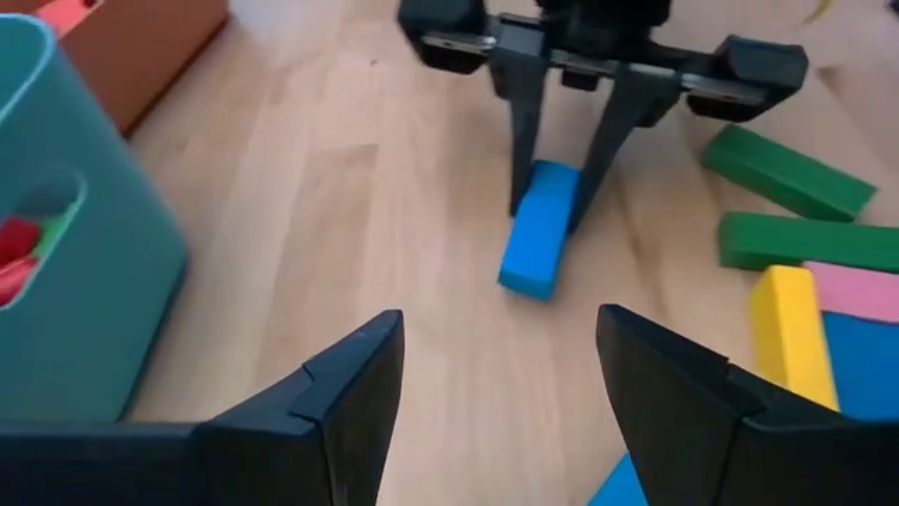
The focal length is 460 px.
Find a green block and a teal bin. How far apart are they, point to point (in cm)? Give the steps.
Green block: pixel (804, 184), depth ≈ 22.2 cm
Teal bin: pixel (79, 322), depth ≈ 17.9 cm
Difference in the image plane ≈ 32.7 cm
Depth difference = 22.2 - 17.9 = 4.3 cm
Total distance = sqrt(difference in the image plane^2 + depth difference^2) = sqrt(32.7^2 + 4.3^2) = 33.0 cm
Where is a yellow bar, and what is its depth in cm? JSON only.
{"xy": [788, 325], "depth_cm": 17.2}
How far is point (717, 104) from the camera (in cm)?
23.0
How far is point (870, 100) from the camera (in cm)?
26.6
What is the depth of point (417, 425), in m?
0.191
